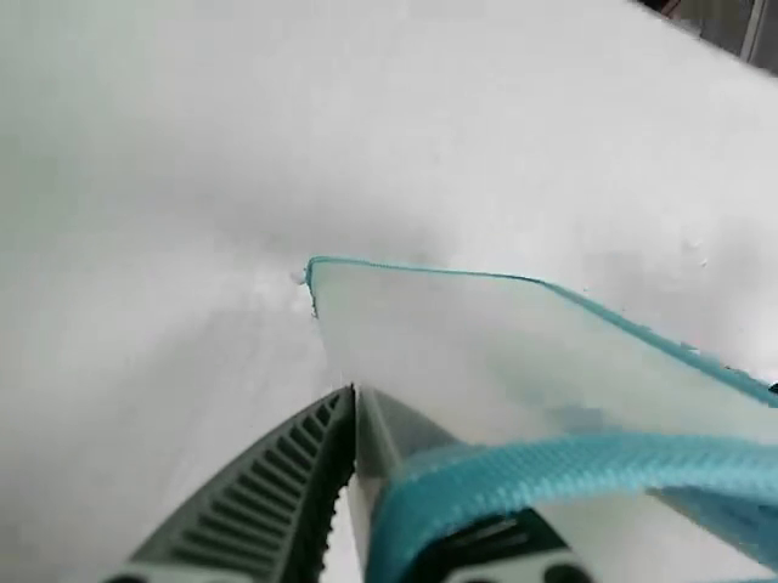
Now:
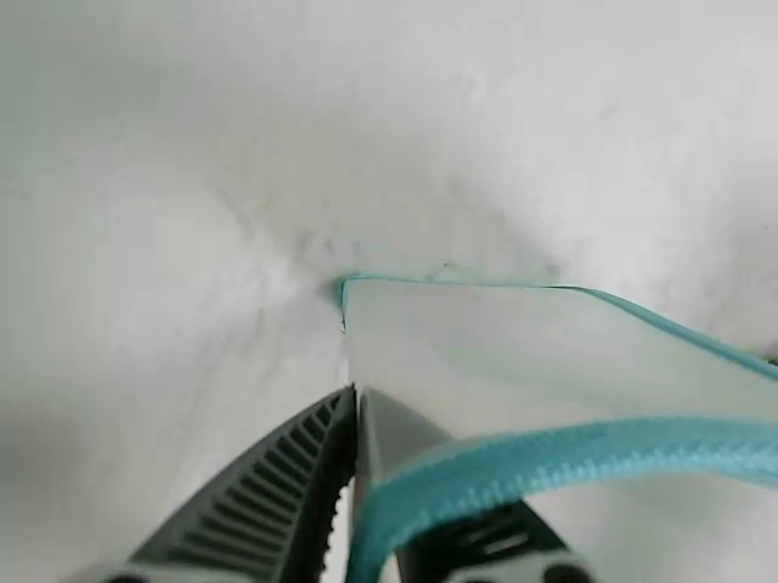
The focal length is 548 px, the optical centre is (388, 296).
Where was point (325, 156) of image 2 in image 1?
[324, 235]
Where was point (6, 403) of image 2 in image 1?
[28, 427]
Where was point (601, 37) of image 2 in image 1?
[521, 168]
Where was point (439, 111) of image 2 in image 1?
[410, 209]
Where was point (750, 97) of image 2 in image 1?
[631, 211]
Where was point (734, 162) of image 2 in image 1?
[625, 255]
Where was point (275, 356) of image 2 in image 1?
[273, 391]
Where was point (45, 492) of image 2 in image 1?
[46, 515]
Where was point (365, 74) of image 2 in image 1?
[356, 182]
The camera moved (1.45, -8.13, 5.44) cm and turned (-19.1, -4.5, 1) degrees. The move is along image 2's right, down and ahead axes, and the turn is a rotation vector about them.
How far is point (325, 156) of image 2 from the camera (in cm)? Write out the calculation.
Match in image 1: (324, 235)
Lens distortion: small
With the camera's turn undone = (324, 235) rotated by (19.1, 4.5, -1) degrees = (361, 37)
Shift in y = 37 - 156 = -119 px
Pixels from centre = 37 - 296 = -259 px
Depth = (focal length * move down - pixels from centre * move ahead) / shift = (548 * (-8.13) - (-259) * 5.44) / (-119) = (-4455.24 - (-1408.96)) / (-119) = -3046.28 / (-119) = 25.6 cm
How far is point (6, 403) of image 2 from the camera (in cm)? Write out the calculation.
Match in image 1: (28, 427)
Lens distortion: small
With the camera's turn undone = (28, 427) rotated by (19.1, 4.5, -1) degrees = (95, 245)
Shift in y = 245 - 403 = -158 px
Pixels from centre = 245 - 296 = -51 px
Depth = (focal length * move down - pixels from centre * move ahead) / shift = (548 * (-8.13) - (-51) * 5.44) / (-158) = (-4455.24 - (-277.44)) / (-158) = -4177.8 / (-158) = 26.4 cm
